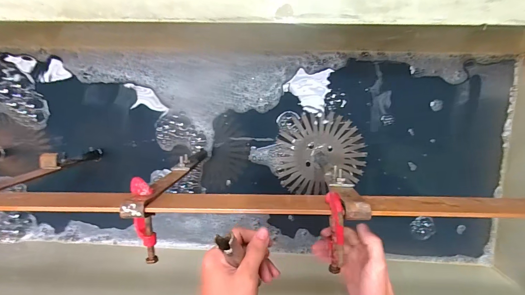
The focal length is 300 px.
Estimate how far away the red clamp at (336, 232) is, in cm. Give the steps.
Edges: (334, 192), (338, 273)
Actual span ≈ 9.9 cm
Span in pixels = sqrt((338 - 334)^2 + (273 - 192)^2) = 81 px
Distance from the camera = focal length * actual span / span in pixels = 300 * 9.9 / 81 = 36.7 cm
